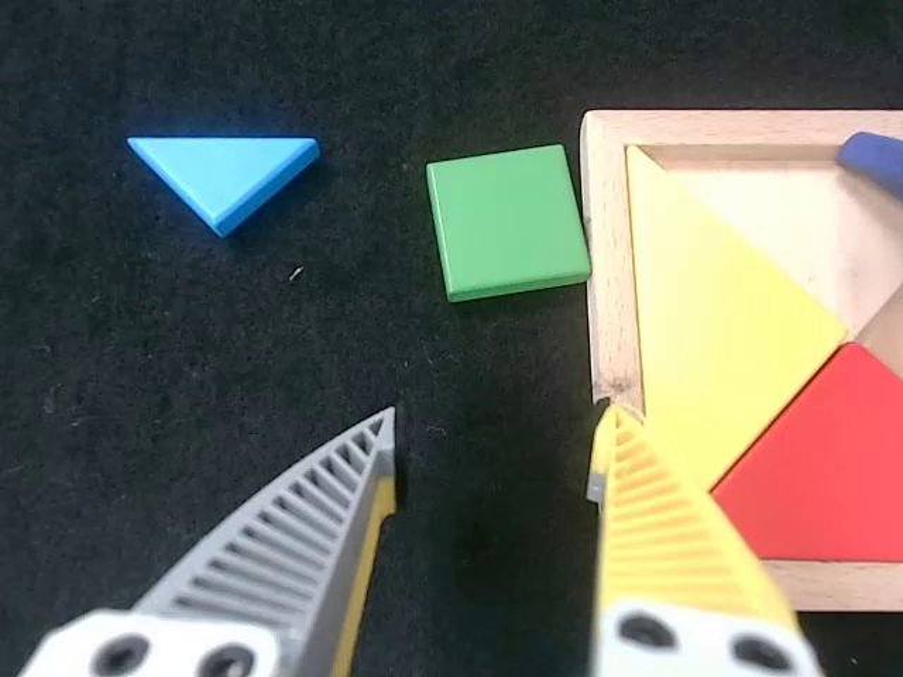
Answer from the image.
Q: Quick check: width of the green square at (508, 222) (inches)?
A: 1.4 inches
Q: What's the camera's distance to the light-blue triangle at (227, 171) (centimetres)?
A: 15.9 centimetres
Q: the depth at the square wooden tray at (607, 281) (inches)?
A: 6.1 inches
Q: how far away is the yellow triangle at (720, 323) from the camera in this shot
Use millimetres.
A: 153 millimetres
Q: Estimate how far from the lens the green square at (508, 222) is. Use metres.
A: 0.155 metres
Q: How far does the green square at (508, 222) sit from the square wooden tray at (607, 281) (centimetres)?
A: 2.8 centimetres
